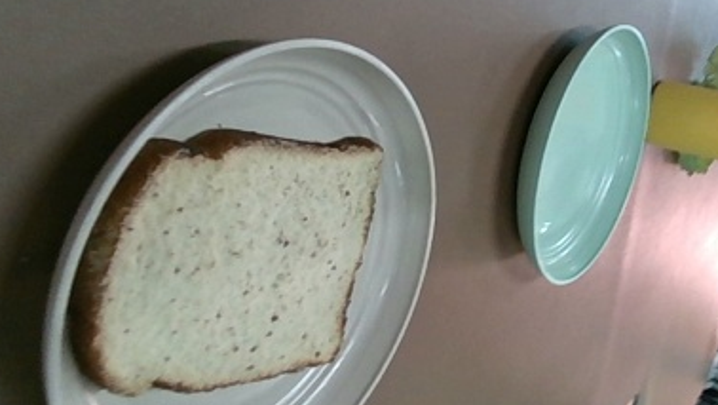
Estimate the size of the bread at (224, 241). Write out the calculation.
True span ≈ 10.2 cm
Opposite edges: (214, 387), (233, 129)
Span in pixels = sqrt((233 - 214)^2 + (387 - 129)^2) = 259 px
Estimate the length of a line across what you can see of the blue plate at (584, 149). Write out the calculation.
True span ≈ 19.2 cm
Opposite edges: (547, 277), (619, 25)
Span in pixels = sqrt((619 - 547)^2 + (277 - 25)^2) = 262 px
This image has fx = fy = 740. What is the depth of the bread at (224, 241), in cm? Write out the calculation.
Distance from the camera = focal length * true span / span in pixels = 740 * 10.2 / 259 = 29.1 cm
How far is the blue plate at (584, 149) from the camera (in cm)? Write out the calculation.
Distance from the camera = focal length * true span / span in pixels = 740 * 19.2 / 262 = 54.2 cm
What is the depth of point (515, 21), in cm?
45.3
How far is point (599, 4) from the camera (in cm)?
55.3
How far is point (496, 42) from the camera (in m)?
0.439
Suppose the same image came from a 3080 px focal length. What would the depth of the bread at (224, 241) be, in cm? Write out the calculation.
Distance from the camera = focal length * true span / span in pixels = 3080 * 10.2 / 259 = 121.3 cm
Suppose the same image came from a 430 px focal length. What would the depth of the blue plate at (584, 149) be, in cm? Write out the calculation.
Distance from the camera = focal length * true span / span in pixels = 430 * 19.2 / 262 = 31.5 cm
